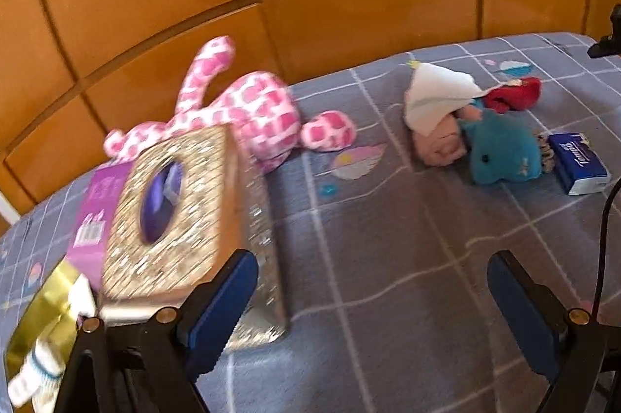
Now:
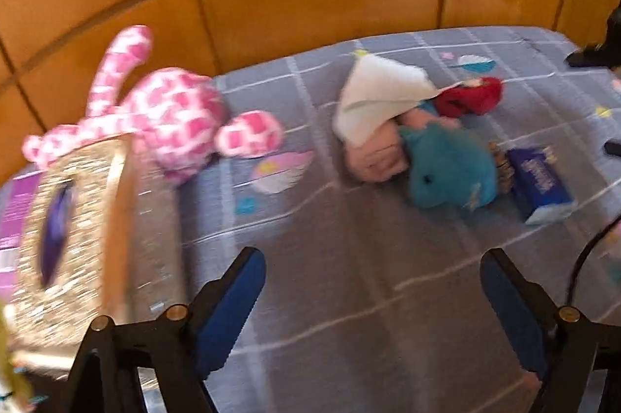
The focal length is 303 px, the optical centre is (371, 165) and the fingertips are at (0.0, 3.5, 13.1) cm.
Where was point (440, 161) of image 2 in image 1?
[494, 142]
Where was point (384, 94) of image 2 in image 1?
[442, 94]
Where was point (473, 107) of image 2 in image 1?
[516, 103]
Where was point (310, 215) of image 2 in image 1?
[387, 193]
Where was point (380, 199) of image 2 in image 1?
[444, 180]
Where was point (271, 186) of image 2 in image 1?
[350, 173]
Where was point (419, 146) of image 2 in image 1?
[476, 133]
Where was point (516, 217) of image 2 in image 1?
[559, 190]
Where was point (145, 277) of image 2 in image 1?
[253, 234]
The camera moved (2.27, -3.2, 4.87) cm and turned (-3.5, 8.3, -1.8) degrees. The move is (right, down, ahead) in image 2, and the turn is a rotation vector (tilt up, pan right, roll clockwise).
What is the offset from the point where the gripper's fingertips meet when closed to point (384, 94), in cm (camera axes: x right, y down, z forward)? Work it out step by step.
Same point in image 1: (442, 94)
Lens distortion: too large to triangulate
Depth by eye: about 28.5 cm
Right of the camera = (x - centre x) * depth / focal length = (384 - 371) * 28.5 / 303 = 1.2 cm
Down from the camera = (y - centre y) * depth / focal length = (94 - 165) * 28.5 / 303 = -6.7 cm
Offset = (right, down, depth) - fingertips = (1.2, -6.7, 28.5) - (0.0, 3.5, 13.1) = (1.2, -10.2, 15.4) cm
If I closed now, would that point be between the fingertips? no
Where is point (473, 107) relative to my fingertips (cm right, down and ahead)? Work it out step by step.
Same point in image 1: (516, 103)
Lens distortion: too large to triangulate
Depth by eye: about 31.9 cm
Right of the camera: about 11.3 cm
Down from the camera: about -6.5 cm
Offset = (right, down, depth) - fingertips = (11.3, -6.5, 31.9) - (0.0, 3.5, 13.1) = (11.3, -10.0, 18.8) cm
If I closed now, would that point be between the fingertips? no
